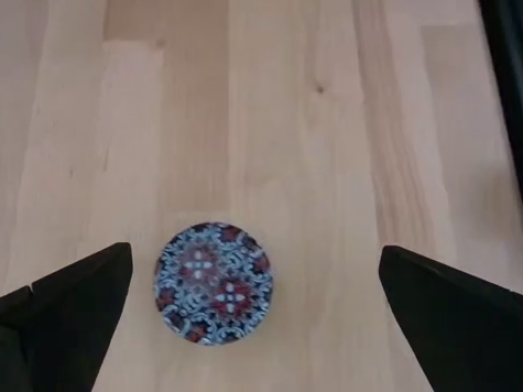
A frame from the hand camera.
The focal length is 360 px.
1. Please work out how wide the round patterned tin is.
Best guess: 2.4 inches.
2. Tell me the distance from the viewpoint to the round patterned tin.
Roughly 7.1 inches from the viewpoint.
